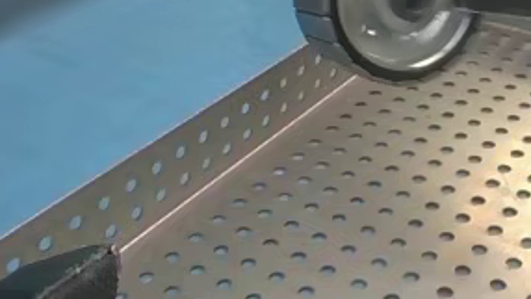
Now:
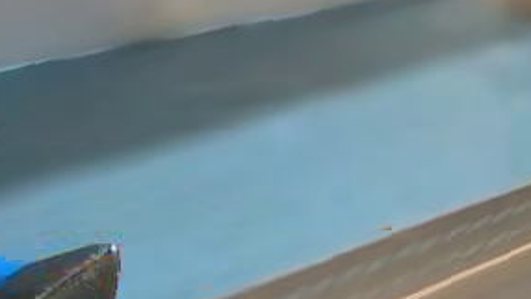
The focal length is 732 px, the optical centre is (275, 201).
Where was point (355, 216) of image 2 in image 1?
[117, 127]
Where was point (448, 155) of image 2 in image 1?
[199, 45]
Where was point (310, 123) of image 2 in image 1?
[47, 38]
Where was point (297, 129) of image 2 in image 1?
[34, 47]
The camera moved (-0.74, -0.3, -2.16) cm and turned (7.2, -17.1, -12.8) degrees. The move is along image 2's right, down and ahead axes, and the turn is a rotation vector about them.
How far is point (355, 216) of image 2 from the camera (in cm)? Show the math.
Match in image 1: (117, 127)
Lens distortion: small
Without the rotation = (117, 127) rotated by (-7.2, 17.1, 12.8) degrees = (346, 211)
Parallax in x = 346 - 355 = -9 px, too small to triangulate
Estimated depth: about 41.5 cm
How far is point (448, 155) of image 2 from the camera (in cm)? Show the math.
Match in image 1: (199, 45)
Lens distortion: small
Without the rotation = (199, 45) rotated by (-7.2, 17.1, 12.8) degrees = (444, 149)
Parallax in y = 149 - 155 = -6 px, too small to triangulate
Estimated depth: about 48.2 cm
